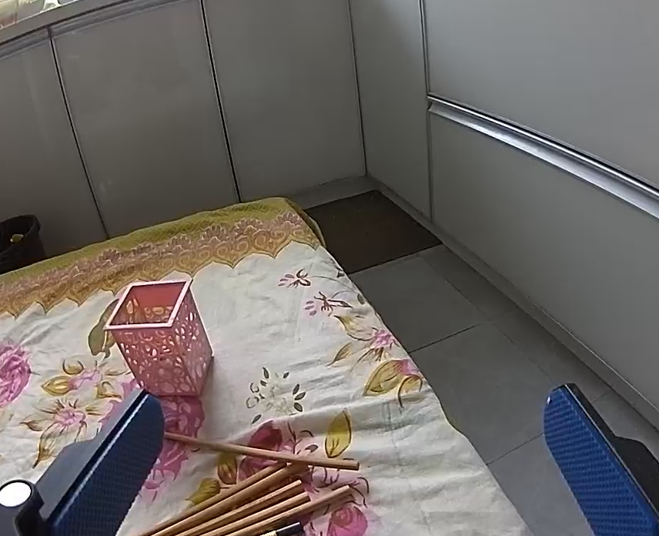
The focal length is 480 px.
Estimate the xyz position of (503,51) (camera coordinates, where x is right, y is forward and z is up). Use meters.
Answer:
(0.287, 0.700, 0.363)

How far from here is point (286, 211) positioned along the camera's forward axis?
2.610ft

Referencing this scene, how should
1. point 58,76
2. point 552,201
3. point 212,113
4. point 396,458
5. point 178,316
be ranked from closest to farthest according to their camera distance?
point 396,458
point 178,316
point 552,201
point 58,76
point 212,113

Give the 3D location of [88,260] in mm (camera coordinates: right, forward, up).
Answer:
(-402, 721, 11)

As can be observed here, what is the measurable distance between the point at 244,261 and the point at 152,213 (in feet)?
2.34

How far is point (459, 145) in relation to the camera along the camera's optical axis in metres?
0.93

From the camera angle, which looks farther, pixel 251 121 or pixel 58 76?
pixel 251 121

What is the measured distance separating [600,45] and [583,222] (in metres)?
0.28

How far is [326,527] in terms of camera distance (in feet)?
1.09

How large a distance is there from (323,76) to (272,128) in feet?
0.67

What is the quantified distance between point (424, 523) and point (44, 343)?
53.6 centimetres

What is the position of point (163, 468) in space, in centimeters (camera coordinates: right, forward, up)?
(-15.7, 39.7, -18.7)

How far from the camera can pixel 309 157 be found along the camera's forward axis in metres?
1.37

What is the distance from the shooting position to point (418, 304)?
104.1 cm

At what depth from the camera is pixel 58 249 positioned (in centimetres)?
120.1

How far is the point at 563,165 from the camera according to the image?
0.66 metres

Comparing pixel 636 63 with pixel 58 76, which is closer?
pixel 636 63

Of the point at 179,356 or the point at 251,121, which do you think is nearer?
the point at 179,356

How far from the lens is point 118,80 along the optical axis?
41.62 inches

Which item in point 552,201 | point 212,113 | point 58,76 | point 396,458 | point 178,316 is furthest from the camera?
point 212,113

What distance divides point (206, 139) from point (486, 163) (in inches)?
29.38

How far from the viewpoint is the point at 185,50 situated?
108.4 cm

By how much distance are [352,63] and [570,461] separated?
4.331ft
